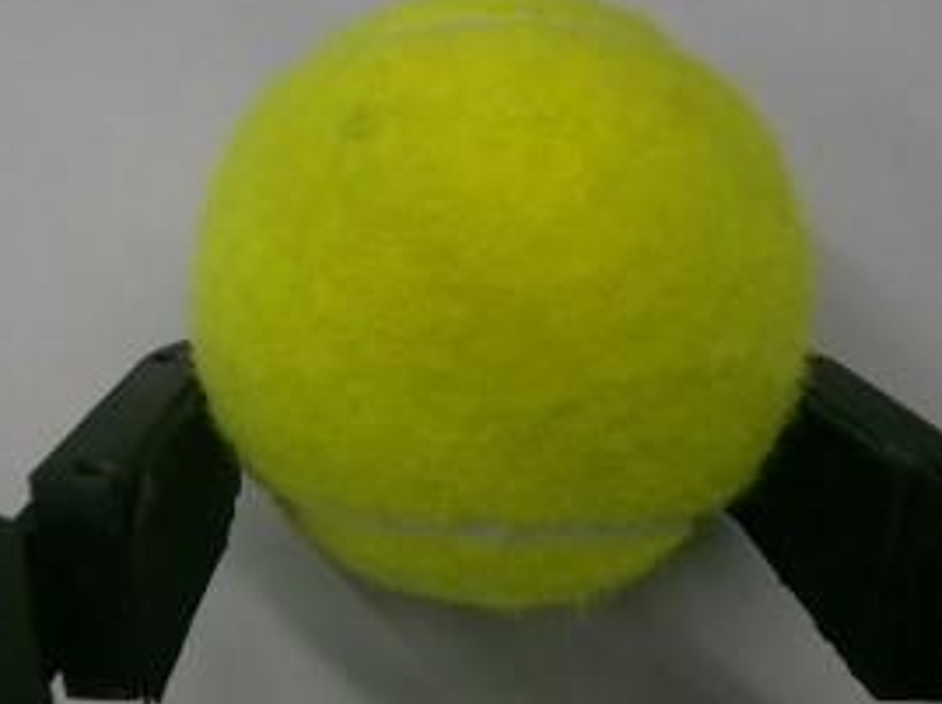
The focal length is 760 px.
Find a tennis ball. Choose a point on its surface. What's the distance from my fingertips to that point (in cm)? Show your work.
Where the fingertips would meet: pixel (475, 397), depth ~ 11.2 cm
Tennis ball: pixel (502, 260), depth ~ 5.6 cm
Ahead = object depth - fingertip depth = 5.6 - 11.2 = -5.6 cm
Right of the fingertips ~ -0.2 cm
Down from the fingertips ~ -1.4 cm
Straight-line distance = sqrt(ahead**2 + right**2 + down**2) = sqrt((-5.6)**2 + (-0.2)**2 + (-1.4)**2) = 5.8 cm
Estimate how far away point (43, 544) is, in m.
0.07
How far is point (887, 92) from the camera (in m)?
0.13
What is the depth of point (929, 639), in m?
0.07
